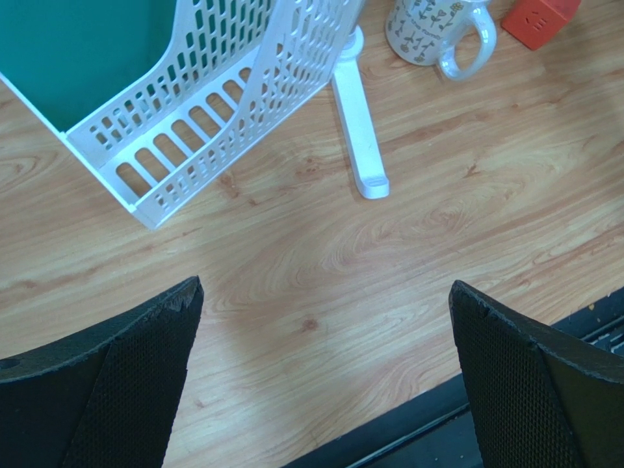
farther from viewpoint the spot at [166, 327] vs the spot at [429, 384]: the spot at [429, 384]
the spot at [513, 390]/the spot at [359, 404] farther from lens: the spot at [359, 404]
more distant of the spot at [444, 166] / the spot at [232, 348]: the spot at [444, 166]
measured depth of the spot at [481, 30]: 409 millimeters
